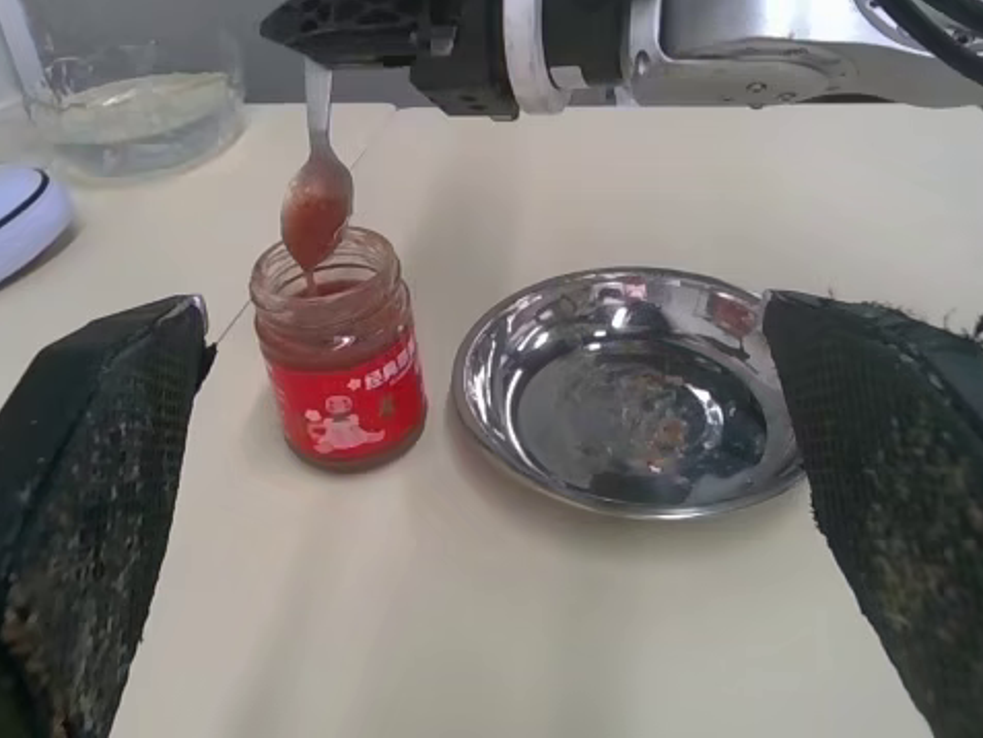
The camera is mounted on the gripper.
Is the jam jar at pixel (336, 334) under 2 cm wide? Format: JSON
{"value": false}

The round steel plate at pixel (619, 386) is where the jam jar at pixel (336, 334) has to end up. Which way does it move, left or right? Format: JSON
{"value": "right"}

Direction in the image for moving the spoon at pixel (314, 217) to the jam jar at pixel (336, 334)? Answer up or down. Format: JSON
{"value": "down"}

Toward the round steel plate at pixel (619, 386): must the spoon at pixel (314, 217) shift left or right in the frame? Format: JSON
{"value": "right"}

